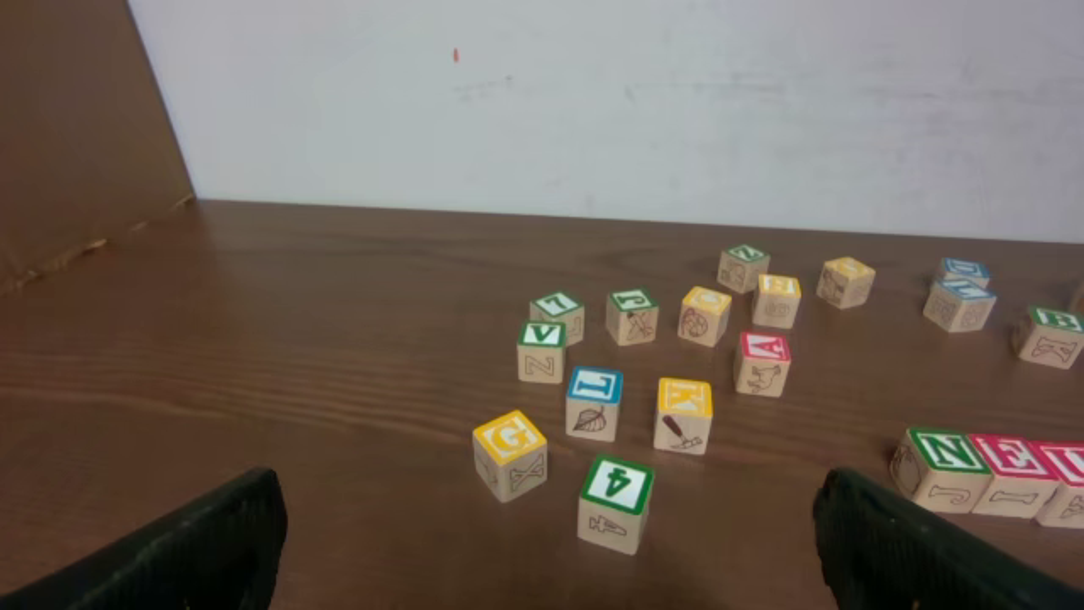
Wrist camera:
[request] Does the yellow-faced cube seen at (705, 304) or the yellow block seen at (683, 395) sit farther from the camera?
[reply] yellow-faced cube
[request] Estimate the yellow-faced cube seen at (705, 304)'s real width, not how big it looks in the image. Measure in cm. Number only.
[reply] 3.2
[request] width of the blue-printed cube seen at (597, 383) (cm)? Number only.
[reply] 3.1
